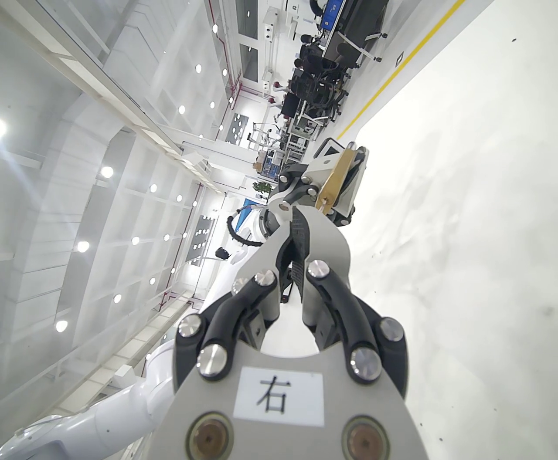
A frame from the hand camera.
Operator: The key seen at (323, 202) is how far from the camera (m)? Just the number.
Robot: 0.22
Operator: How far away from the viewer does the padlock seen at (335, 180) sit (m)? Just the number.
Robot: 0.22
Operator: Along the camera's depth axis, how much farther is the spot at (220, 149) than the spot at (69, 245) (m)? Just the number.
Robot: 2.13
Operator: For the spot at (350, 94) and the spot at (169, 95), which is farther from the camera?
Robot: spot at (169, 95)
Operator: Depth reading at the spot at (397, 38) (m)? Just the number.
Robot: 2.37
Operator: In this picture, how far from the camera is the spot at (366, 235) (m)? Just the number.
Robot: 0.41
